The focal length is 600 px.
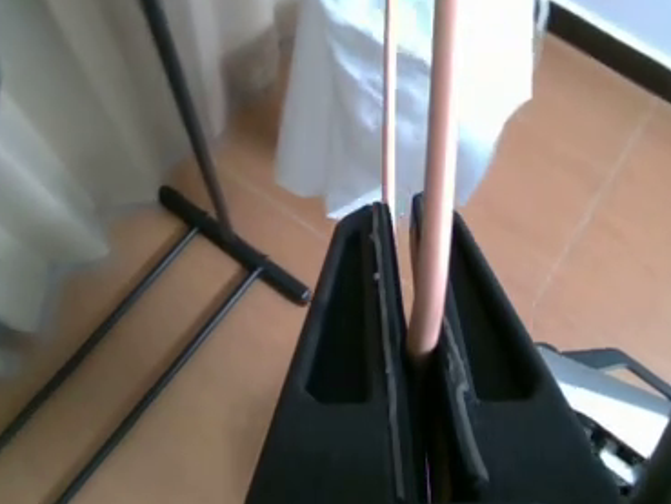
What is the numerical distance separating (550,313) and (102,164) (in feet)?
3.083

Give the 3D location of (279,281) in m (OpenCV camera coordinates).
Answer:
(-0.116, 0.058, 1.228)

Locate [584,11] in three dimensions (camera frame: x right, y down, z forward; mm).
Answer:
(608, -588, 1438)

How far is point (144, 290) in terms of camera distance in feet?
4.055

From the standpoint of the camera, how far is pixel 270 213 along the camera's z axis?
1313 mm

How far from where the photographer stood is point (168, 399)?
1.163 metres

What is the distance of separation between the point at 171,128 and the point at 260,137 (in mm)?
207

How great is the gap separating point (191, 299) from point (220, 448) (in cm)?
30.4

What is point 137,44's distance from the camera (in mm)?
1035

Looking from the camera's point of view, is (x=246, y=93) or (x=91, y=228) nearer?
(x=91, y=228)

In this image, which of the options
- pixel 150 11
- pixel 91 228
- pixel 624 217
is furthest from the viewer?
pixel 624 217

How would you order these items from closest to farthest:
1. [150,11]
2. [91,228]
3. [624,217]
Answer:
[150,11], [91,228], [624,217]

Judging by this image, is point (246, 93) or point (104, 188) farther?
point (246, 93)

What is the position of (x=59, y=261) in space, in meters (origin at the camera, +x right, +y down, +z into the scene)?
(-0.546, 0.017, 1.191)

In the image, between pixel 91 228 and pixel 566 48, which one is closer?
pixel 91 228

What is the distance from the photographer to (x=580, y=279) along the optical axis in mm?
1280

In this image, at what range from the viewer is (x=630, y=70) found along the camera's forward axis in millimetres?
1466

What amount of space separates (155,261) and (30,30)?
0.567 meters

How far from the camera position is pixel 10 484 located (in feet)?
3.601

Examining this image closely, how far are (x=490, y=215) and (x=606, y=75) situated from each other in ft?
1.727

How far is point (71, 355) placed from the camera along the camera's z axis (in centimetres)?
118.4

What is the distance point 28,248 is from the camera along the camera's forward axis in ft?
3.621

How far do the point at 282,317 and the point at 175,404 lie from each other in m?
0.266
